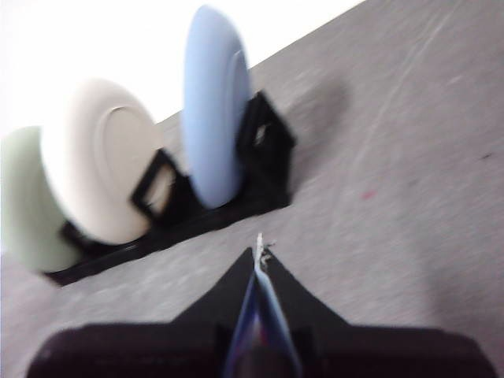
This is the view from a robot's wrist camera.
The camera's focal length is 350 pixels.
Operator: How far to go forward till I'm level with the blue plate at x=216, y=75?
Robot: around 0.186 metres
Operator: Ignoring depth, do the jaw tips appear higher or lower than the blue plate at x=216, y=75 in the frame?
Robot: lower
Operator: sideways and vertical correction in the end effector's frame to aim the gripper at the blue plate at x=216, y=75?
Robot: left 0.034 metres, then up 0.053 metres
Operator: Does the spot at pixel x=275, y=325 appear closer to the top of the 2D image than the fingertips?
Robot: no
